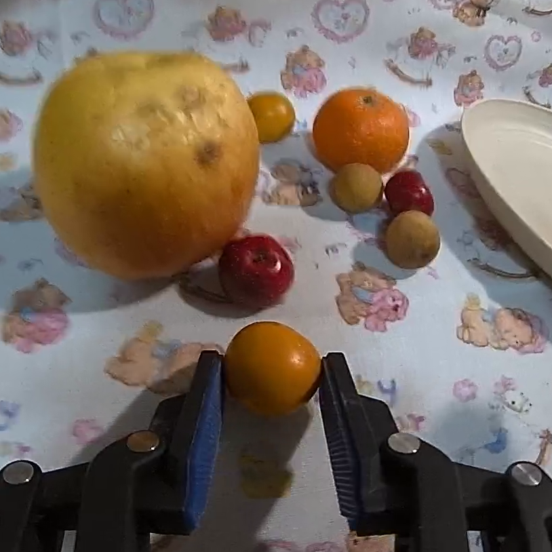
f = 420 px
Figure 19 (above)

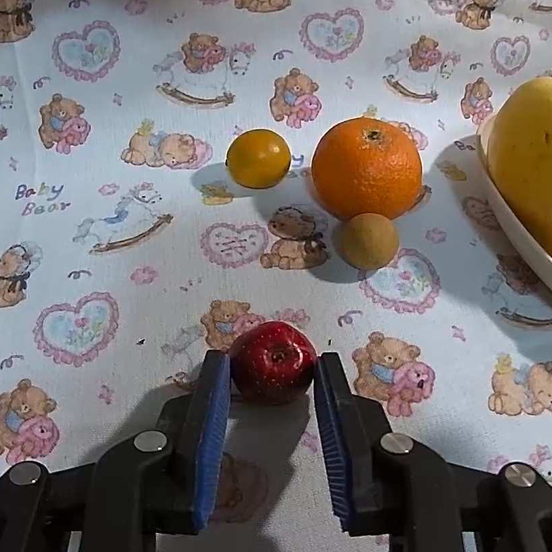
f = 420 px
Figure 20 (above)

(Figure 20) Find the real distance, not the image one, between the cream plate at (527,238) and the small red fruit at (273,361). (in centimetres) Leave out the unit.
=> 11.3
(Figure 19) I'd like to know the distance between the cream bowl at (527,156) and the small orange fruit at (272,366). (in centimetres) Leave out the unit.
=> 23.9
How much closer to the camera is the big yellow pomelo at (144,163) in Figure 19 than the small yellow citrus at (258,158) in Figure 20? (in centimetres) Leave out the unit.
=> 7.5
